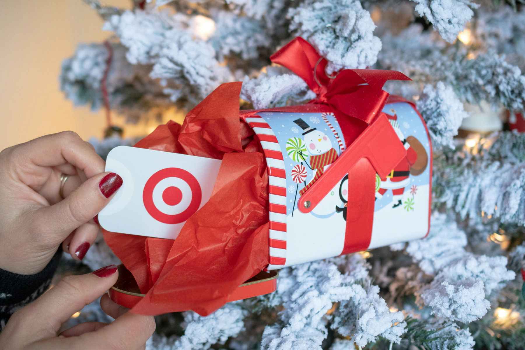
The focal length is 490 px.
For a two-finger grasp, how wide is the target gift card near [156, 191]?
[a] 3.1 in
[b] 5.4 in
[a] 3.1 in
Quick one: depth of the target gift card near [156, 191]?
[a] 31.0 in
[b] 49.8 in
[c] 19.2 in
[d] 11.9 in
[d] 11.9 in
